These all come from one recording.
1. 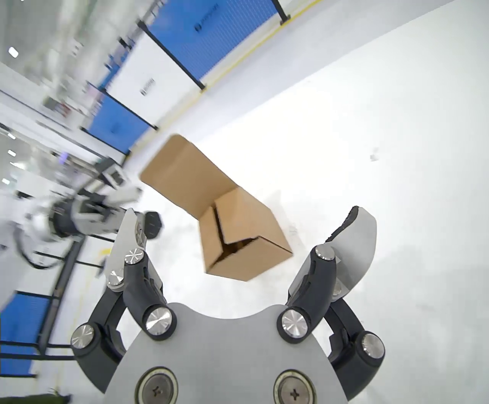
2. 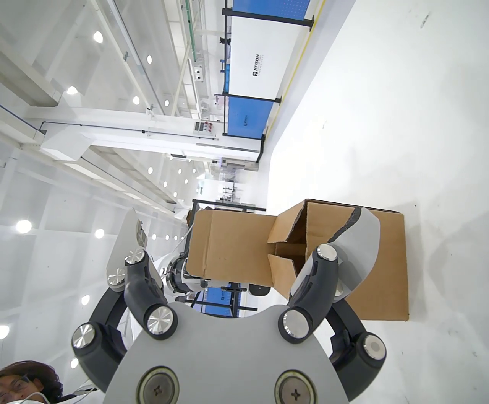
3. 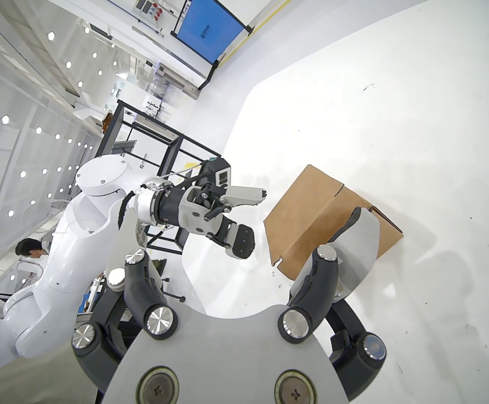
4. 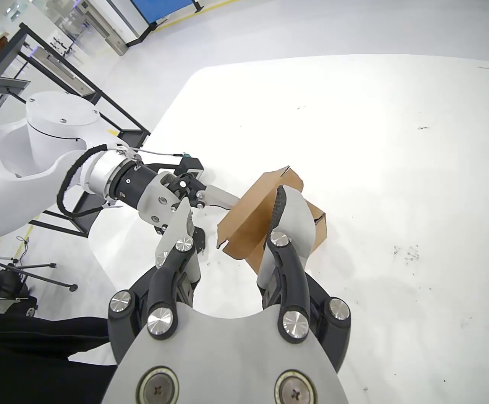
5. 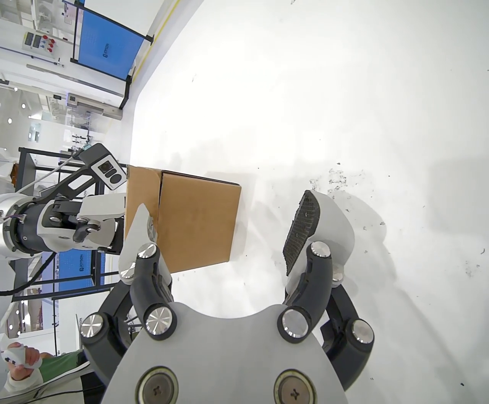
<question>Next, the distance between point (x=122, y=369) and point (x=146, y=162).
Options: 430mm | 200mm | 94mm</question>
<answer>430mm</answer>
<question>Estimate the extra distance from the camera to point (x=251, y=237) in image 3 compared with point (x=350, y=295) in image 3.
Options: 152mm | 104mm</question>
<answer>104mm</answer>
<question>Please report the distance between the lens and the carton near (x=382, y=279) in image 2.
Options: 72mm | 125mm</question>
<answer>125mm</answer>
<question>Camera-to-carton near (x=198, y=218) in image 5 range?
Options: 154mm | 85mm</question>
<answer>154mm</answer>
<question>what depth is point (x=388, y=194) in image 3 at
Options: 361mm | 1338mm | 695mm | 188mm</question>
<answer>188mm</answer>
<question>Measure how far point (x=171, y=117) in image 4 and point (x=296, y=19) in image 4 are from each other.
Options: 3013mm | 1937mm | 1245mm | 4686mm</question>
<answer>1937mm</answer>
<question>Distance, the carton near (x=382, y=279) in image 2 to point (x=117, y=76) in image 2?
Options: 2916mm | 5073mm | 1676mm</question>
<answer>5073mm</answer>
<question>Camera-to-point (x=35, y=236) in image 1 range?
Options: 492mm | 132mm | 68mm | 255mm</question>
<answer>255mm</answer>
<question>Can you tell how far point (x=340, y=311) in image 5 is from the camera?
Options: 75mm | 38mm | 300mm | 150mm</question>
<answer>75mm</answer>
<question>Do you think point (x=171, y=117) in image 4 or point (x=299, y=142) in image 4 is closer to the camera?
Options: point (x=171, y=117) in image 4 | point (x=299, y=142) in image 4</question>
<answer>point (x=299, y=142) in image 4</answer>
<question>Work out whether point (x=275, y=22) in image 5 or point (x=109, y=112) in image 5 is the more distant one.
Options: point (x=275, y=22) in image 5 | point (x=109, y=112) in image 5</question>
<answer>point (x=109, y=112) in image 5</answer>
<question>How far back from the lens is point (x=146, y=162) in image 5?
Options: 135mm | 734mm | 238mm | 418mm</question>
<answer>418mm</answer>
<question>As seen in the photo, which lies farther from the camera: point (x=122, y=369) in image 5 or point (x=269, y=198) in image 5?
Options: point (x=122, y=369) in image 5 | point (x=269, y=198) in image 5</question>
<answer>point (x=269, y=198) in image 5</answer>
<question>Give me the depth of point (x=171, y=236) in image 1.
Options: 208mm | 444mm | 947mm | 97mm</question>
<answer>444mm</answer>
